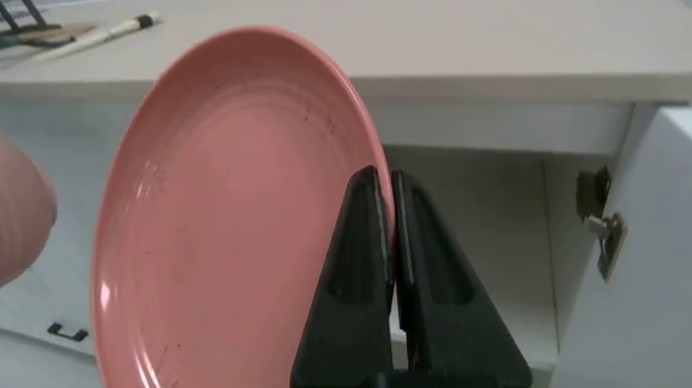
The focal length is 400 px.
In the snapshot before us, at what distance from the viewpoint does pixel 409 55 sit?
0.340m

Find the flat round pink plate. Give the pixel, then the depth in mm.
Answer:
(238, 206), 179 mm

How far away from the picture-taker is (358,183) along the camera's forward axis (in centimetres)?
11.7

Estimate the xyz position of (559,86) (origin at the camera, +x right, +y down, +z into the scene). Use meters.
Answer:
(0.150, -0.075, 0.275)

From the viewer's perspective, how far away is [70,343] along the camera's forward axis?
3.174 feet

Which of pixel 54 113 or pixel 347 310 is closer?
pixel 347 310

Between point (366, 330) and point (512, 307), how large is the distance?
1.827 feet

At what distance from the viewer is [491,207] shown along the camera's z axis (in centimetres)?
75.6

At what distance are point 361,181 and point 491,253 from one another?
597 millimetres

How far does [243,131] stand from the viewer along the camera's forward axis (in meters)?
0.179

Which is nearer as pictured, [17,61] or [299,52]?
[299,52]

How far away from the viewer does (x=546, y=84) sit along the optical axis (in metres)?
0.277

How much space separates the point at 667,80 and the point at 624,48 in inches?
2.07

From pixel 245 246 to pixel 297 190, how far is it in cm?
3.6

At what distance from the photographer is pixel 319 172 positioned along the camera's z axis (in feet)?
0.507

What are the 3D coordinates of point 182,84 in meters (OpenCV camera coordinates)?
(-0.075, -0.050, 0.183)

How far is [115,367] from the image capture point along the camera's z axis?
0.181 m

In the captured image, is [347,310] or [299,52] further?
[299,52]
